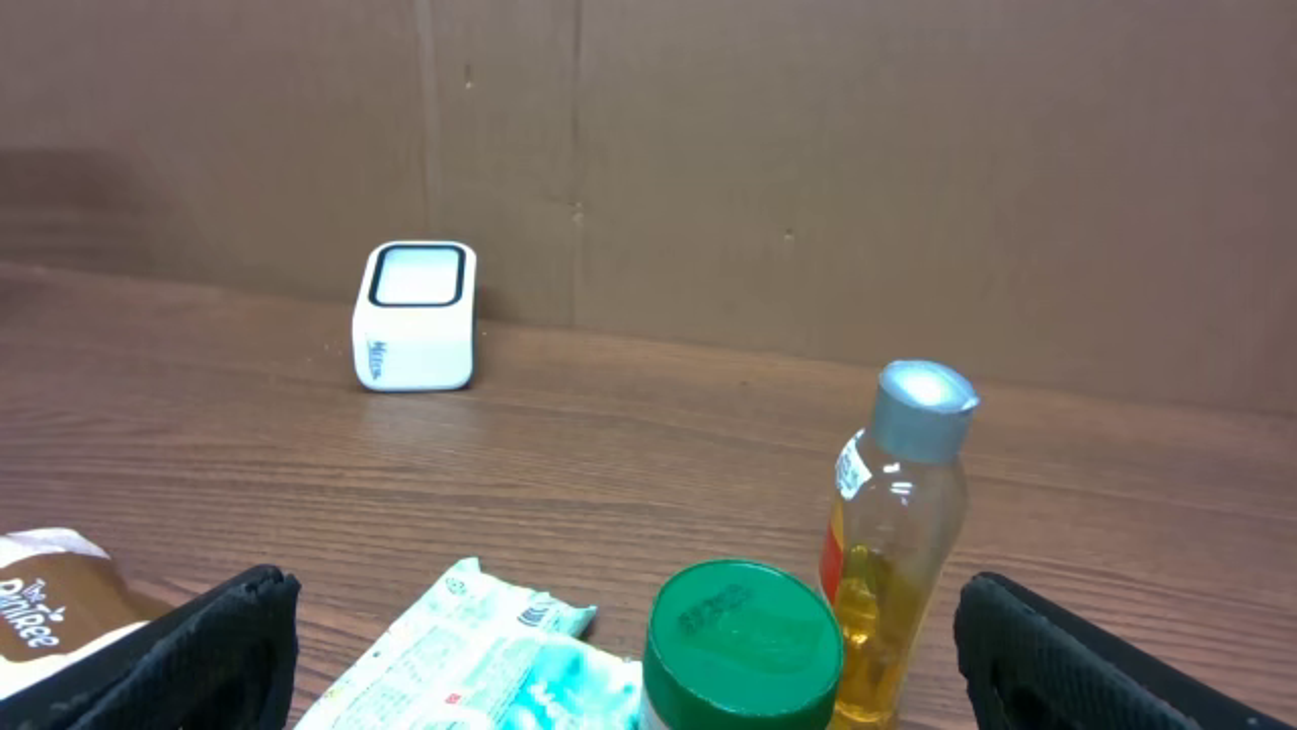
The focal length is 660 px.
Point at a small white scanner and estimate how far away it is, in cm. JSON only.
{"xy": [412, 321], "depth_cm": 50.0}
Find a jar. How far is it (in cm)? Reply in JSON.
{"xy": [744, 639], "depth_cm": 20.9}
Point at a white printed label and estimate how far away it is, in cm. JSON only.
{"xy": [854, 473], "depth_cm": 22.9}
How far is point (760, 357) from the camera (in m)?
0.61
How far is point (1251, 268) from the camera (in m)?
0.52
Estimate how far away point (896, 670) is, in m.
0.24
